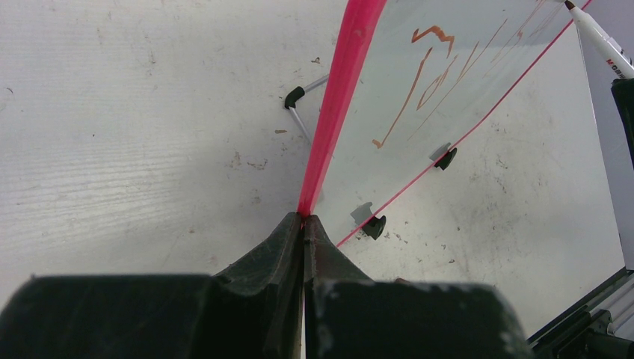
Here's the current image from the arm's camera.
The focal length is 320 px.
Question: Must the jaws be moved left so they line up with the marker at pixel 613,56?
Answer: nope

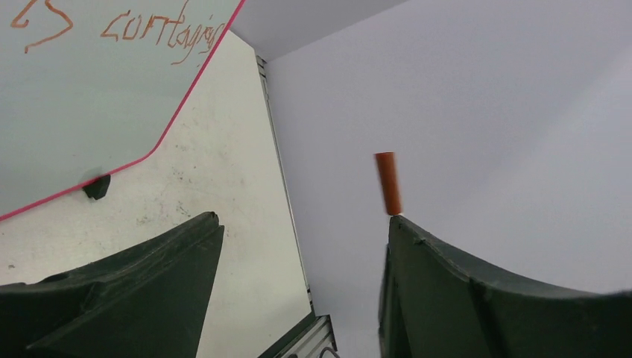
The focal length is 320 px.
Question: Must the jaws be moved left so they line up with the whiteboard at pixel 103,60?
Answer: yep

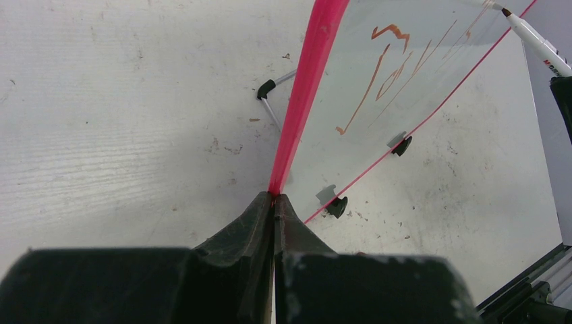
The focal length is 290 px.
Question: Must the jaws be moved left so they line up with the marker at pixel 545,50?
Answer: nope

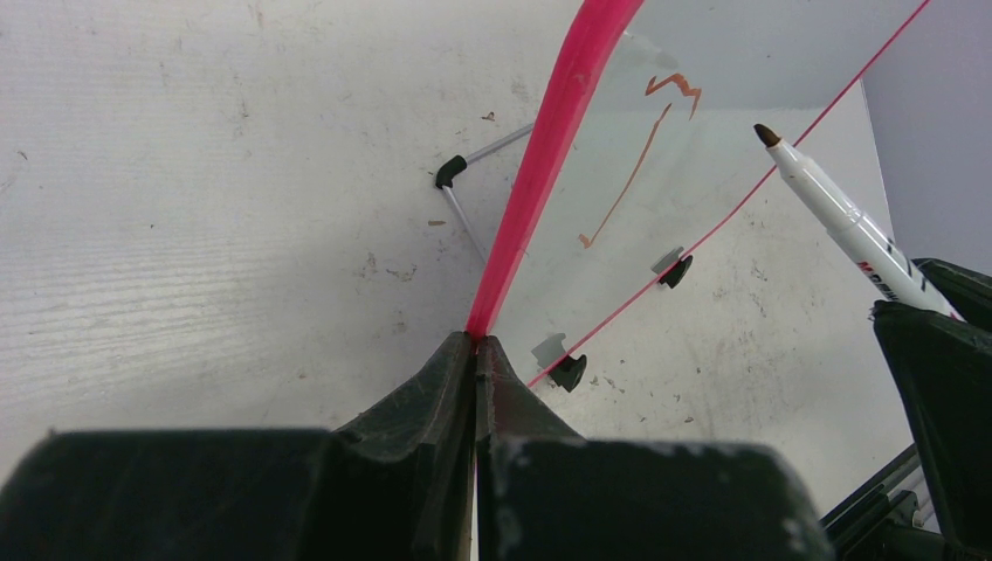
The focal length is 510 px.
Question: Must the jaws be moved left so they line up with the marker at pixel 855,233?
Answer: nope

